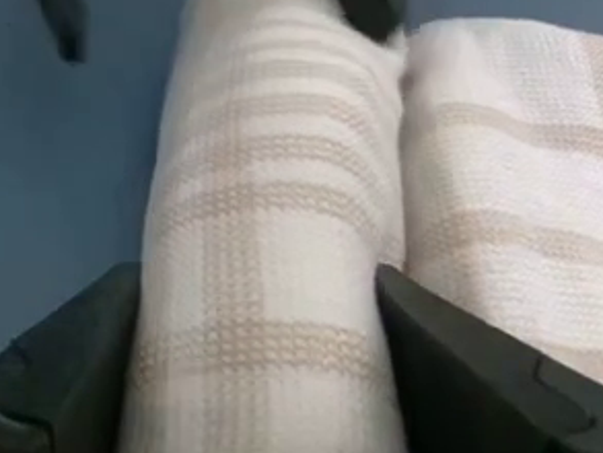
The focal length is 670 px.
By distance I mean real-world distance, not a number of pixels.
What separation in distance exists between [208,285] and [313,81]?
4.1 centimetres

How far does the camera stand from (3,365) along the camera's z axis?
66mm

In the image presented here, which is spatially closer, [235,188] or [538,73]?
[235,188]

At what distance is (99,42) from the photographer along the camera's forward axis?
147mm

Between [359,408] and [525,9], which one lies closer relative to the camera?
[359,408]

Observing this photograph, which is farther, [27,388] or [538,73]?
[538,73]

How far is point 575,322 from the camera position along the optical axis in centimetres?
12.5

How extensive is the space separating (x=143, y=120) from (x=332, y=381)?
76mm

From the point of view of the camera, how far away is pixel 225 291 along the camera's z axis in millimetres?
87

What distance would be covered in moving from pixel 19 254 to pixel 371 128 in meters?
0.064

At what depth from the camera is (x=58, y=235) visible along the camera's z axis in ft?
0.375

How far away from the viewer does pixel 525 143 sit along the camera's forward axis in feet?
0.475

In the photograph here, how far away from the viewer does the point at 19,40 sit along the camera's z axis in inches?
5.63

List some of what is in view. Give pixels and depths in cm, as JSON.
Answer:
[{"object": "roll", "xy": [264, 246], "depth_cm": 9.0}]

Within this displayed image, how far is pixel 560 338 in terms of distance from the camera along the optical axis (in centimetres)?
12.2

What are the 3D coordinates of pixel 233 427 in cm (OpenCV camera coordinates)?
(-0.8, 2.3, 7.7)

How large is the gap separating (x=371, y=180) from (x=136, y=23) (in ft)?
0.254

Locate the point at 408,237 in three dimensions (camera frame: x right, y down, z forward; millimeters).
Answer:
(19, 2, 130)
